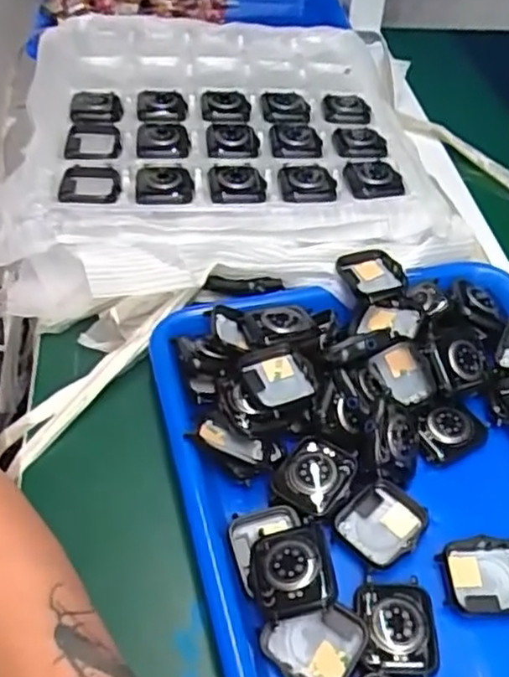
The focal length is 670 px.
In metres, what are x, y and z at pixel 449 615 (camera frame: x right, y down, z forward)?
(0.093, 0.131, 0.308)

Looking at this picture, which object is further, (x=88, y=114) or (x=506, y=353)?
(x=88, y=114)

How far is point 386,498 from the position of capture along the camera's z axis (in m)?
0.350

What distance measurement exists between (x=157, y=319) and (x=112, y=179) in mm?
117

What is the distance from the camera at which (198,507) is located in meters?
0.330

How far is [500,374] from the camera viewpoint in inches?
15.64

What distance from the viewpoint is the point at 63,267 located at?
1.423 feet

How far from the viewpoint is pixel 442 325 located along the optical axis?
1.366ft

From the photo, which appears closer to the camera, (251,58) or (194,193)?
(194,193)

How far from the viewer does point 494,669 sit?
0.976 ft

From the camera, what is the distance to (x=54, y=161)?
47.3cm

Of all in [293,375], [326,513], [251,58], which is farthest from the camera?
[251,58]

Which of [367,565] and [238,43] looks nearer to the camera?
[367,565]

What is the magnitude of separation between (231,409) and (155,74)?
13.50 inches

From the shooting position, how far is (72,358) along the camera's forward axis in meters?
0.444

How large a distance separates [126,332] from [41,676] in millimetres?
220

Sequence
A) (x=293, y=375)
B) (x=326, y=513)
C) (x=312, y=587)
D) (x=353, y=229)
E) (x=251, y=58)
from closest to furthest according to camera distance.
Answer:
(x=312, y=587)
(x=326, y=513)
(x=293, y=375)
(x=353, y=229)
(x=251, y=58)

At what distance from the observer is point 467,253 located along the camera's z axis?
1.535ft

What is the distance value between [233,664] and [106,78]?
477mm

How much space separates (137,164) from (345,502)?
28.0cm

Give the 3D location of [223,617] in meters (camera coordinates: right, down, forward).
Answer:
(-0.014, 0.130, 0.305)

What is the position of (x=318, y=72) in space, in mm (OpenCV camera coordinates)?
(57, -238, 603)

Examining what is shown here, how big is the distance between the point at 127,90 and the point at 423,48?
48.3 centimetres
